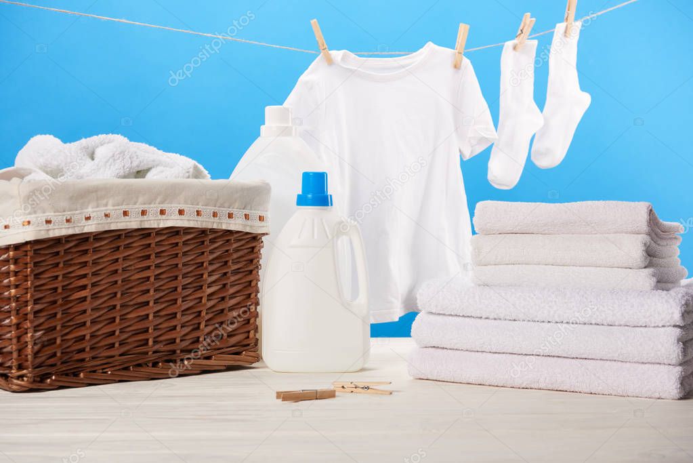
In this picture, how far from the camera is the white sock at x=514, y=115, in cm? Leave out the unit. 204
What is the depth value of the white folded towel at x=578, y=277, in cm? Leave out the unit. 136
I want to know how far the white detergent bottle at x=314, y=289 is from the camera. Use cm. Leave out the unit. 143
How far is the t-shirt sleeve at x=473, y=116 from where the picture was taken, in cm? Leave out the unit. 197
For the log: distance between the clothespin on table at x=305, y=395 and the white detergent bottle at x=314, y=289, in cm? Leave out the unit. 18
